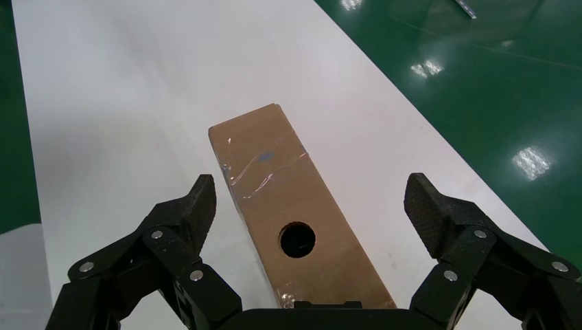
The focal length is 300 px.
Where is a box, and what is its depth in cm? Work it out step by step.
Pixel: (287, 206)
Endpoints: (255, 245), (334, 199)
Apparent span = √((334 − 255)² + (245 − 199)²) = 91 px
Actual span ≈ 5.0 cm
Distance = focal length × actual span ÷ apparent span = 300 × 5.0 ÷ 91 = 16.5 cm
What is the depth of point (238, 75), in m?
0.541
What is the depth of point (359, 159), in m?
0.460
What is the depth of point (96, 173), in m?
0.455
